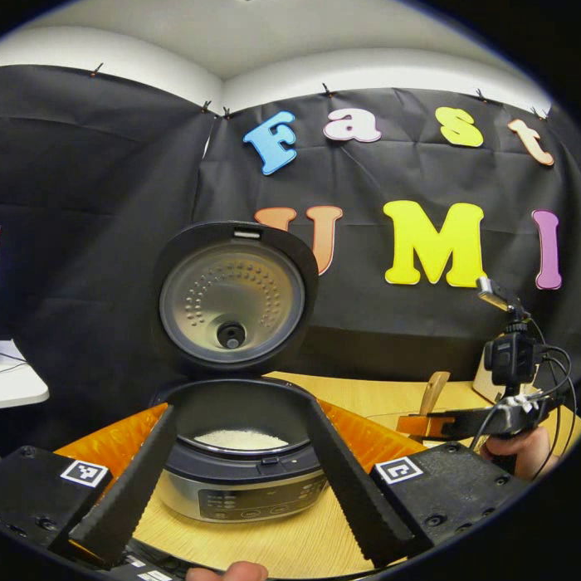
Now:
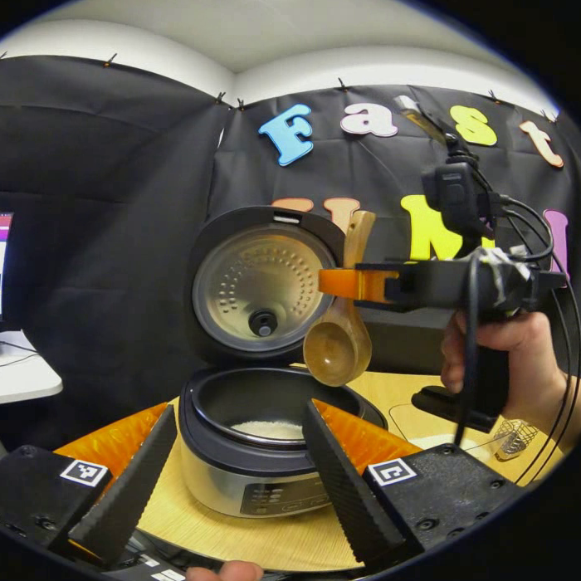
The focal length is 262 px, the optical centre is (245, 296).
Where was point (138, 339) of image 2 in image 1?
[124, 349]
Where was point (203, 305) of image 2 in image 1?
[171, 319]
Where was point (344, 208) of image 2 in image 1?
[327, 216]
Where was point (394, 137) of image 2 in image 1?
[377, 142]
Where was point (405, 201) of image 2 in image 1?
[387, 207]
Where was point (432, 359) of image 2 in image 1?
[416, 366]
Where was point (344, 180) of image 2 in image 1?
[326, 188]
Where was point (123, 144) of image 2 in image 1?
[108, 156]
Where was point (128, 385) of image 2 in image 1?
[116, 394]
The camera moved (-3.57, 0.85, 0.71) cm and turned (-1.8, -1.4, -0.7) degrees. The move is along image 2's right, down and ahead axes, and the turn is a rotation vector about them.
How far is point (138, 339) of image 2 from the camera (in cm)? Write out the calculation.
In image 1: (124, 349)
Lens distortion: too large to triangulate
Depth by eye: about 90.0 cm
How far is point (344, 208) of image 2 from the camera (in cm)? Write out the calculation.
In image 1: (327, 216)
Lens distortion: too large to triangulate
Depth by eye: about 77.1 cm
